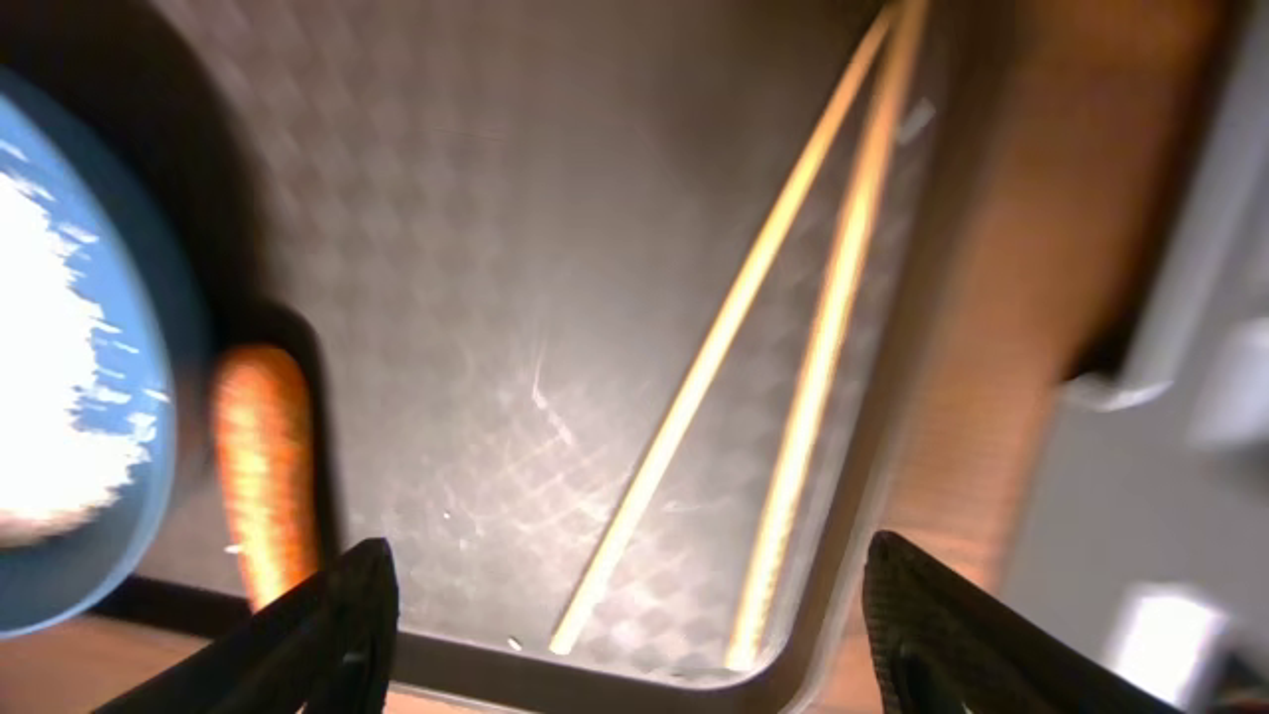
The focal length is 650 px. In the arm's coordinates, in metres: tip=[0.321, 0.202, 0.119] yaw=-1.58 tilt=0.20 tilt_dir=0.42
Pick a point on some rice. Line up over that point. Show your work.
Rice: pixel (68, 463)
Spot straight below the gripper: (662, 369)
Offset right in the image ≈ -0.221 m
Offset up in the image ≈ -0.042 m
Image right, in the arm's axes = (cos(yaw), sin(yaw)) = (cos(-1.58), sin(-1.58)) = (-0.009, -1.000)
Image up, in the arm's axes = (-sin(yaw), cos(yaw)) = (1.000, -0.009)
Move = offset right × image right + offset up × image up = -0.221 × (-0.009, -1.000) + (-0.042) × (1.000, -0.009) = (-0.040, 0.221) m
Target = tip + move = (0.321, 0.202) + (-0.040, 0.221) = (0.281, 0.423) m
Distance to move = √((-0.040)² + 0.221²) = 0.225 m
Lined up before the move (within 0.02 m)? 0.225 ≥ 0.02, so no
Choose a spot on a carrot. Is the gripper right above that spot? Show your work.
Carrot: pixel (262, 417)
Spot straight below the gripper: (662, 369)
Offset right in the image ≈ -0.128 m
Offset up in the image ≈ -0.014 m
Image right, in the arm's axes = (cos(yaw), sin(yaw)) = (cos(-1.58), sin(-1.58)) = (-0.009, -1.000)
Image up, in the arm's axes = (-sin(yaw), cos(yaw)) = (1.000, -0.009)
Move = offset right × image right + offset up × image up = -0.128 × (-0.009, -1.000) + (-0.014) × (1.000, -0.009) = (-0.013, 0.128) m
Target = tip + move = (0.321, 0.202) + (-0.013, 0.128) = (0.308, 0.330) m
Distance to move = √((-0.013)² + 0.128²) = 0.129 m
Lined up (within 0.02 m)? 0.129 ≥ 0.02, so no
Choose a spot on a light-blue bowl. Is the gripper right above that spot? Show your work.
Light-blue bowl: pixel (60, 574)
Spot straight below the gripper: (662, 369)
Offset right in the image ≈ -0.213 m
Offset up in the image ≈ -0.077 m
Image right, in the arm's axes = (cos(yaw), sin(yaw)) = (cos(-1.58), sin(-1.58)) = (-0.009, -1.000)
Image up, in the arm's axes = (-sin(yaw), cos(yaw)) = (1.000, -0.009)
Move = offset right × image right + offset up × image up = -0.213 × (-0.009, -1.000) + (-0.077) × (1.000, -0.009) = (-0.075, 0.214) m
Target = tip + move = (0.321, 0.202) + (-0.075, 0.214) = (0.246, 0.416) m
Distance to move = √((-0.075)² + 0.214²) = 0.227 m
Lined up (within 0.02 m)? 0.227 ≥ 0.02, so no
